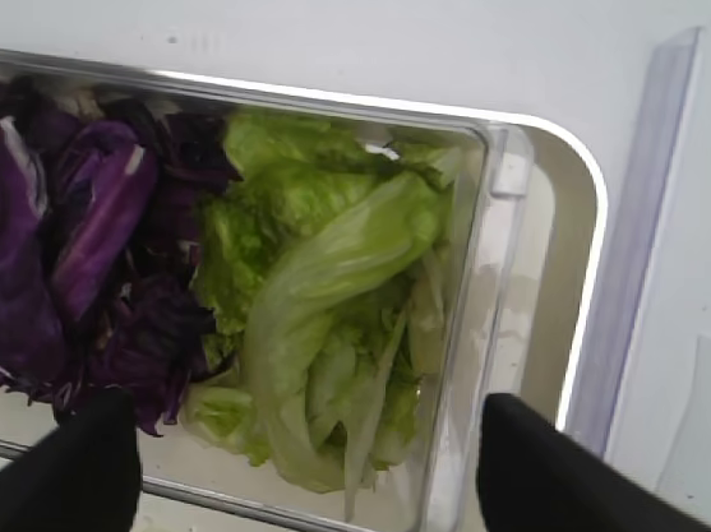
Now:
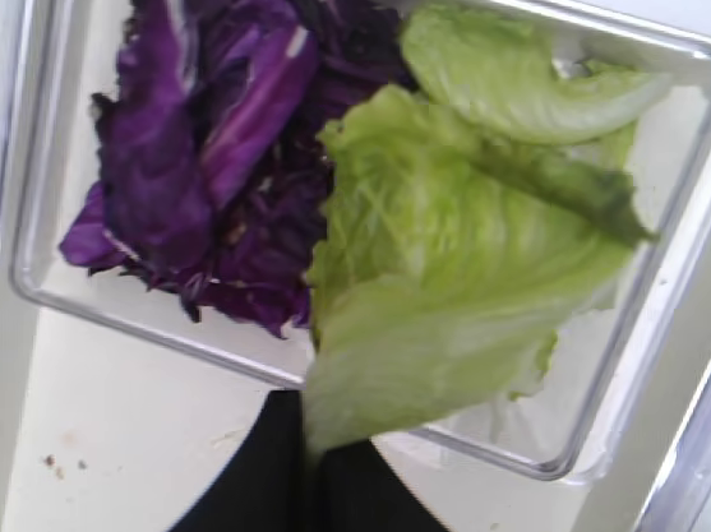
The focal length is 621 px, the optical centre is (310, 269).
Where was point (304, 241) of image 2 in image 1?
[158, 340]
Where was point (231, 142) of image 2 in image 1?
[79, 258]
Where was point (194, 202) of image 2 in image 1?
[47, 318]
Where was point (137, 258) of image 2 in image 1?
[11, 376]
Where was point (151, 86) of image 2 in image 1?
[7, 215]
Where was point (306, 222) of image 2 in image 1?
[161, 320]
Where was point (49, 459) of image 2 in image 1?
out of view
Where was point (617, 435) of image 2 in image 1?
hidden
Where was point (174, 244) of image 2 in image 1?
[35, 359]
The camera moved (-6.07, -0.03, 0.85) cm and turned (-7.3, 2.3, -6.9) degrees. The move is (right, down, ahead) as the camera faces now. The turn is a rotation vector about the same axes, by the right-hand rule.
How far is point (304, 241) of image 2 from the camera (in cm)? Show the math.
In image 1: (158, 340)
Lens distortion: small
Without the rotation = (158, 340) rotated by (7.3, -2.3, 6.9) degrees = (129, 241)
Shift in x = 129 - 304 = -175 px
Pixels from centre = 129 - 310 = -181 px
Depth = (focal length · move right - pixels from centre · move ahead) / shift = (621 · (-6.07) - (-181) · 0.85) / (-175) = (-3769.47 - (-153.85)) / (-175) = -3615.62 / (-175) = 20.7 cm
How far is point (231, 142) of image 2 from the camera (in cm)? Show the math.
In image 1: (79, 258)
Lens distortion: small
Without the rotation = (79, 258) rotated by (7.3, -2.3, 6.9) degrees = (55, 147)
Shift in x = 55 - 231 = -176 px
Pixels from centre = 55 - 310 = -255 px
Depth = (focal length · move right - pixels from centre · move ahead) / shift = (621 · (-6.07) - (-255) · 0.85) / (-176) = (-3769.47 - (-216.75)) / (-176) = -3552.72 / (-176) = 20.2 cm
